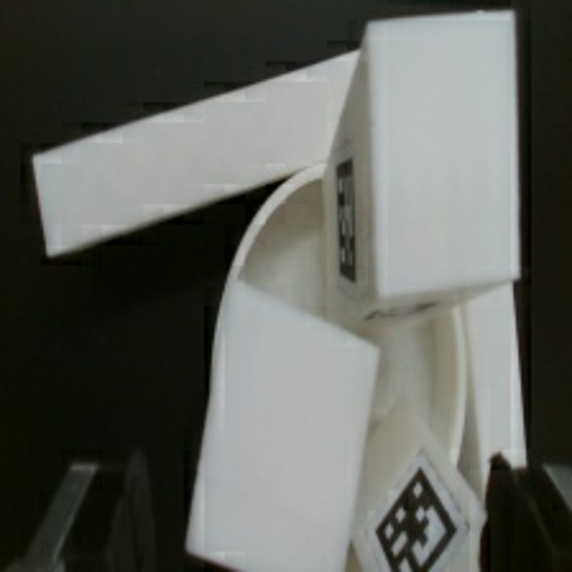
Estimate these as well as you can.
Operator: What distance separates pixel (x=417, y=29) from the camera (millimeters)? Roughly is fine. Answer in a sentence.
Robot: Measured from the camera, pixel (x=417, y=29) is 90 millimetres away.
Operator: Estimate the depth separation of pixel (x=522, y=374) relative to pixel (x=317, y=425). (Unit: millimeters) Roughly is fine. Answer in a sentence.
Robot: Taking pixel (x=317, y=425) as the reference, pixel (x=522, y=374) is farther away by 111 millimetres.
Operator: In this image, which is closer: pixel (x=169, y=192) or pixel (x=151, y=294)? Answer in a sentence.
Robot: Between pixel (x=169, y=192) and pixel (x=151, y=294), the lens is nearest to pixel (x=169, y=192).
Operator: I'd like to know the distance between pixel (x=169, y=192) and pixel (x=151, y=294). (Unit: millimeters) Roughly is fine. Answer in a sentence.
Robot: distance from pixel (x=169, y=192) to pixel (x=151, y=294) is roughly 41 millimetres
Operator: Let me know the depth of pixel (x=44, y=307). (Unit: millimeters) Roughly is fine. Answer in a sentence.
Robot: The camera sees pixel (x=44, y=307) at a depth of 170 millimetres.
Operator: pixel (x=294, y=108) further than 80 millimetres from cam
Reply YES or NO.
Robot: YES
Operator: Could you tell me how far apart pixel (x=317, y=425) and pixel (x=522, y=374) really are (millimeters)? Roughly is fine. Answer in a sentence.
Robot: Taking depth into account, pixel (x=317, y=425) and pixel (x=522, y=374) are 155 millimetres apart.
